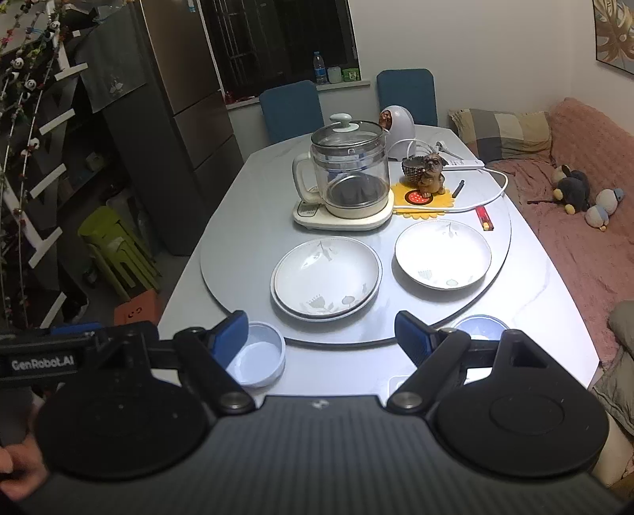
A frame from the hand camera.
<question>The spot occupied by the white bowl at (x=324, y=277) is where the blue bowl at (x=480, y=326) needs to end up; what move in the camera's left/right, up/down and forward/back directions gets it there?
a: right by 250 millimetres, up by 70 millimetres and forward by 127 millimetres
b: right by 250 millimetres, down by 70 millimetres and forward by 127 millimetres
c: left by 250 millimetres, down by 70 millimetres and forward by 127 millimetres
d: left by 250 millimetres, up by 70 millimetres and forward by 127 millimetres</question>
<answer>d</answer>
<question>From this view, does the white bowl at (x=324, y=277) appear wider than 100 millimetres?
a: Yes
b: No</question>
<answer>a</answer>
